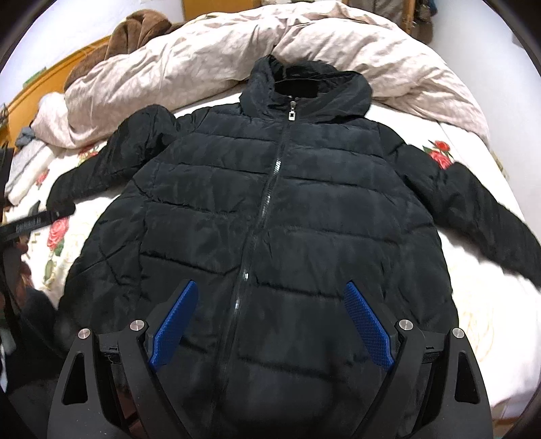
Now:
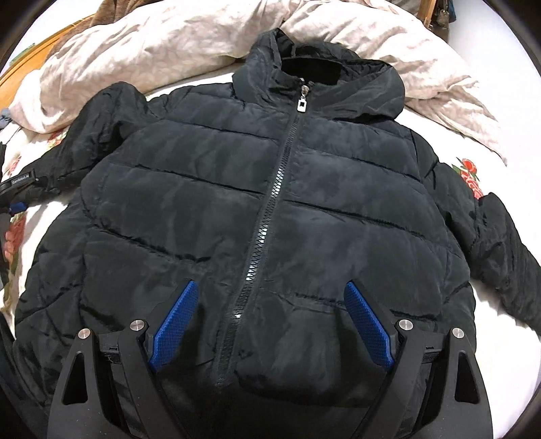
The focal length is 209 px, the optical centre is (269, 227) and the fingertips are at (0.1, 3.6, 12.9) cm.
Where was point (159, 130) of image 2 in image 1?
[192, 139]
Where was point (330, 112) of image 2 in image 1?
[313, 118]
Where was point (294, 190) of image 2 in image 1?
[288, 170]
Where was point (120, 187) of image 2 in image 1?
[169, 177]
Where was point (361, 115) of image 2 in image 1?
[335, 117]
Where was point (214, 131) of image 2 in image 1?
[231, 138]
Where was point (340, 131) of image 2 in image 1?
[320, 130]
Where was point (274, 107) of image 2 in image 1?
[272, 119]
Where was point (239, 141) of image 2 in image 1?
[249, 143]
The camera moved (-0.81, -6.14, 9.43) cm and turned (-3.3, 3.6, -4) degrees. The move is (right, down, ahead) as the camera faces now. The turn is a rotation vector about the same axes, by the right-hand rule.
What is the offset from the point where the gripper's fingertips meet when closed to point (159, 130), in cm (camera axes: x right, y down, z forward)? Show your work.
In image 1: (192, 139)
Lens distortion: too large to triangulate
Estimated depth ≈ 20.6 cm
Right of the camera ≈ -13.3 cm
Down from the camera ≈ -11.7 cm
From the fingertips = (right, down, depth) − fingertips = (-13.3, -11.7, 20.6) − (0.1, 3.6, 12.9) = (-13.4, -15.3, 7.7) cm
Would the fingertips close on that exact spot? no
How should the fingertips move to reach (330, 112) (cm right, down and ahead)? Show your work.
In image 1: (313, 118)
Lens distortion: too large to triangulate
Estimated depth ≈ 23.9 cm
Right of the camera ≈ 8.2 cm
Down from the camera ≈ -15.2 cm
From the fingertips = (right, down, depth) − fingertips = (8.2, -15.2, 23.9) − (0.1, 3.6, 12.9) = (8.1, -18.8, 11.0) cm
Would the fingertips close on that exact spot? no
